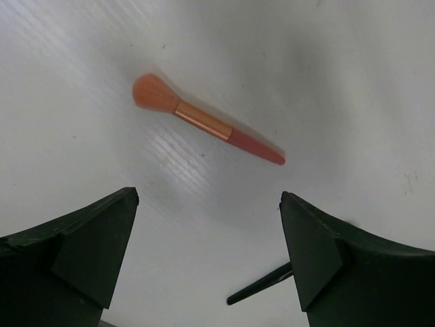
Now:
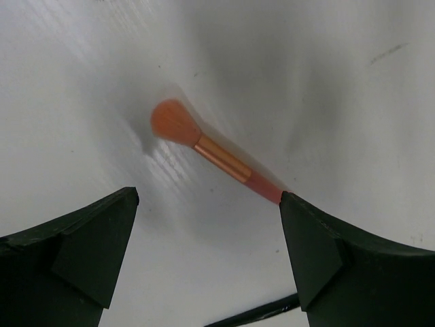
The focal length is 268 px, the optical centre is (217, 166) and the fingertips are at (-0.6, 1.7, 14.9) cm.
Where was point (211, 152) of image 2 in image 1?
[190, 115]
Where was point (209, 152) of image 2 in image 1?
[189, 116]
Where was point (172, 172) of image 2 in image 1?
[163, 142]
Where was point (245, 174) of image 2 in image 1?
[226, 133]
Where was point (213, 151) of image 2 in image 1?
[192, 115]
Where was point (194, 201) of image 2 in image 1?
[189, 169]
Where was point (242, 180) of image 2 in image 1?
[225, 138]
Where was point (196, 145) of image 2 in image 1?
[176, 110]
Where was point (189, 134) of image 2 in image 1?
[168, 101]
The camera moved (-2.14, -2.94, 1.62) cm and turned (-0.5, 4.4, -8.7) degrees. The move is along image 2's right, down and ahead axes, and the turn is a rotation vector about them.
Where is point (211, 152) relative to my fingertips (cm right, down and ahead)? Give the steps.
In image 1: (190, 115)
Lens distortion: small
Corrected for the turn = (190, 115) rotated by (0.5, -4.4, 8.7) degrees = (177, 107)
Shift in y = 107 - 152 = -45 px
Pixels from centre = 107 - 166 = -59 px
Depth = (focal length × move down - pixels from centre × move ahead) / shift = (268 × (-2.94) - (-59) × 1.62) / (-45) = (-787.92 - (-95.58)) / (-45) = -692.34 / (-45) = 15.4 cm
Right of the camera = (x - centre x) × depth / focal length = (211 - 217) × 15.4 / 268 = -0.3 cm
Down from the camera = (y - centre y) × depth / focal length = (152 - 166) × 15.4 / 268 = -0.8 cm
Offset = (right, down, depth) - fingertips = (-0.3, -0.8, 15.4) - (-0.6, 1.7, 14.9) = (0.3, -2.5, 0.5) cm
If I closed now, would that point be between the fingertips? no
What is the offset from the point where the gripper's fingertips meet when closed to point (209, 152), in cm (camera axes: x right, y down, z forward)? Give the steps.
In image 1: (189, 116)
Lens distortion: small
Corrected for the turn = (189, 116) rotated by (0.5, -4.4, 8.7) degrees = (176, 108)
Shift in y = 108 - 152 = -44 px
Pixels from centre = 108 - 166 = -58 px
Depth = (focal length × move down - pixels from centre × move ahead) / shift = (268 × (-2.94) - (-58) × 1.62) / (-44) = (-787.92 - (-93.96)) / (-44) = -693.96 / (-44) = 15.8 cm
Right of the camera = (x - centre x) × depth / focal length = (209 - 217) × 15.8 / 268 = -0.5 cm
Down from the camera = (y - centre y) × depth / focal length = (152 - 166) × 15.8 / 268 = -0.8 cm
Offset = (right, down, depth) - fingertips = (-0.5, -0.8, 15.8) - (-0.6, 1.7, 14.9) = (0.1, -2.5, 0.9) cm
If I closed now, would that point be between the fingertips? no
